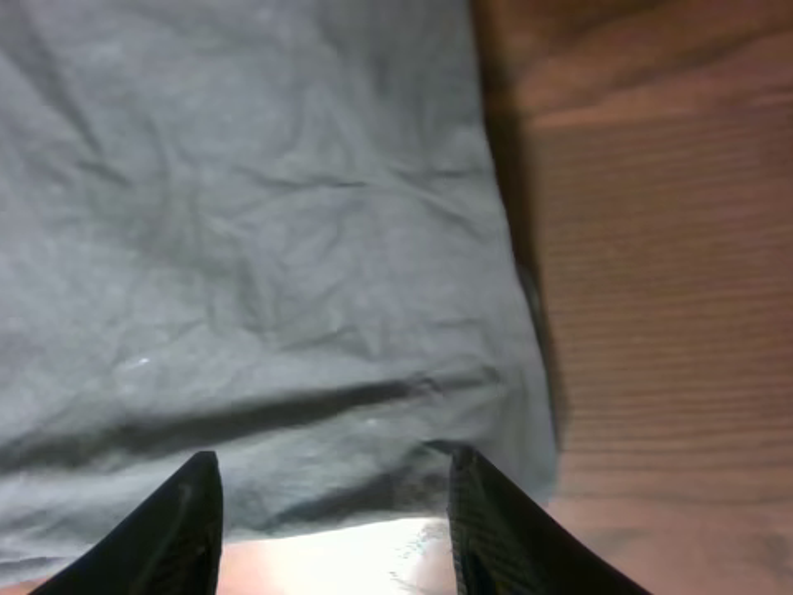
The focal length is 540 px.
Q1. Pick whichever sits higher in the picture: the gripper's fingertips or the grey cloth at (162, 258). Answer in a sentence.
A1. In the picture, the grey cloth at (162, 258) appears higher than the gripper's fingertips.

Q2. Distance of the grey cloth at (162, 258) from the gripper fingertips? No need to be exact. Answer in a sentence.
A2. It's 18 centimetres.

